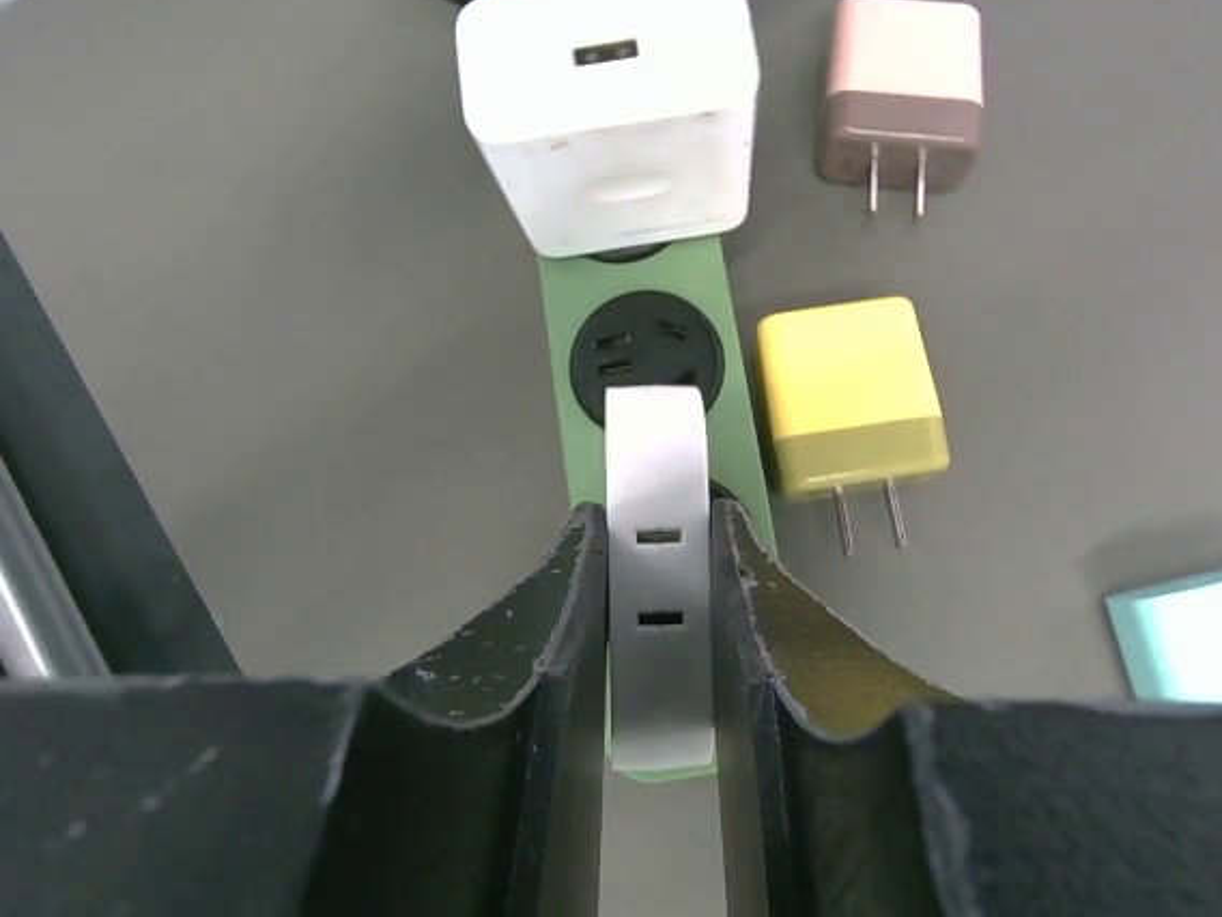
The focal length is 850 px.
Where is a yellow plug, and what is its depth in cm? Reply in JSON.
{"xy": [853, 405], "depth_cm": 20.1}
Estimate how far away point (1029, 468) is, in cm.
22.4
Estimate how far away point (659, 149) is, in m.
0.164
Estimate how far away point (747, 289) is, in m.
0.236
